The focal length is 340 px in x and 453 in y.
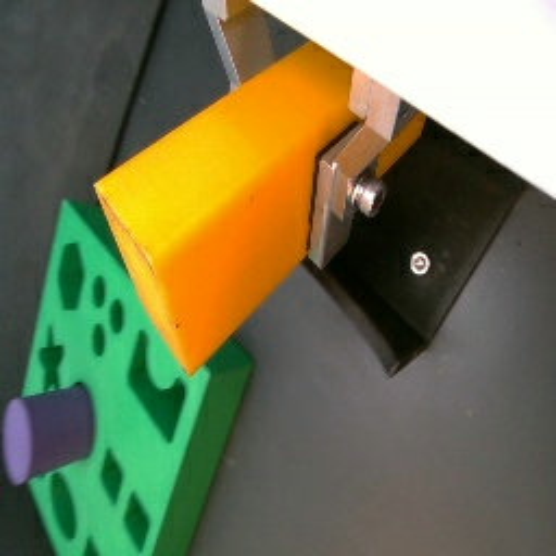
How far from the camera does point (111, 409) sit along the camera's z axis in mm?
282

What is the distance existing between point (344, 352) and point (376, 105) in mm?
142

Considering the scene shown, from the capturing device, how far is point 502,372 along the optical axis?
176mm

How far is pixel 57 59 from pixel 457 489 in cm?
42.3

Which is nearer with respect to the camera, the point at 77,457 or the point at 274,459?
the point at 274,459

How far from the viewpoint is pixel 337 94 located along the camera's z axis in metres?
0.121

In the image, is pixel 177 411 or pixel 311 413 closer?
pixel 311 413

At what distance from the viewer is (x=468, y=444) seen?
184mm

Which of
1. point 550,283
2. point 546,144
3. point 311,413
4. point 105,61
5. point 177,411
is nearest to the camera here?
point 546,144

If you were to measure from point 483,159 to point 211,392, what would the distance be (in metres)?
0.192

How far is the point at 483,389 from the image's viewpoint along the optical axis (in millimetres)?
180

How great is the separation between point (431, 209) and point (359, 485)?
135 millimetres

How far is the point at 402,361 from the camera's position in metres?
0.139

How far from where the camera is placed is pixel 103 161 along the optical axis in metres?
0.365

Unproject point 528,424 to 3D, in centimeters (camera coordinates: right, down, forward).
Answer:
(12.9, 5.4, 16.9)

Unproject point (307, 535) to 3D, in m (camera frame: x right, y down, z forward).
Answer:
(0.025, 0.133, 0.235)

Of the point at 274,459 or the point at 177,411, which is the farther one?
the point at 177,411

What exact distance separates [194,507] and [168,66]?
30.2 centimetres

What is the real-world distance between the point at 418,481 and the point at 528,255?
0.111 m

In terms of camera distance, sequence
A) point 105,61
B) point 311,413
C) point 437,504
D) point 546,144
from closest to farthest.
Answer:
point 546,144, point 437,504, point 311,413, point 105,61

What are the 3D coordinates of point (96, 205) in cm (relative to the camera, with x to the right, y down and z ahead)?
(-19.6, -6.3, 38.0)

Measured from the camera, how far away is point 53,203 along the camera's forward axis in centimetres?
37.2

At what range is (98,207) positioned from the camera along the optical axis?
1.184 ft
